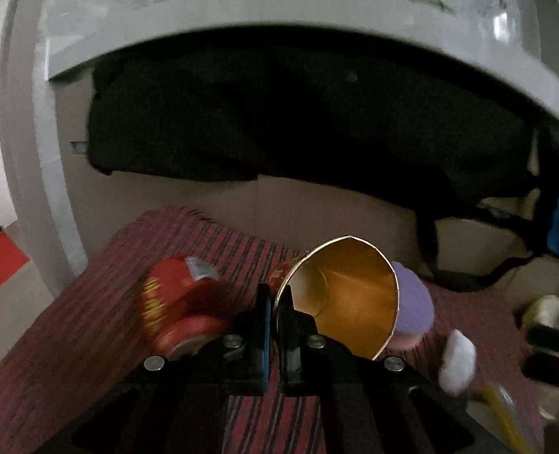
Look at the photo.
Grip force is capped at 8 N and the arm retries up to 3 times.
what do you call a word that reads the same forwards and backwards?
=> a palindrome
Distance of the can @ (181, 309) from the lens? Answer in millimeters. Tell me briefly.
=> About 179 millimetres.
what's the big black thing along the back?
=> a bag or bundled cloth with a strap
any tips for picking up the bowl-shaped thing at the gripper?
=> Pinch it gently by the rim and keep it clear of the items around it.
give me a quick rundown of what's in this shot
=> A black gripper is in front of a brownish bowl-like object with a pale rim, with blurry red, purple and white items on a dark striped surface and a black bag or cloth behind.
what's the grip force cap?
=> 8 N
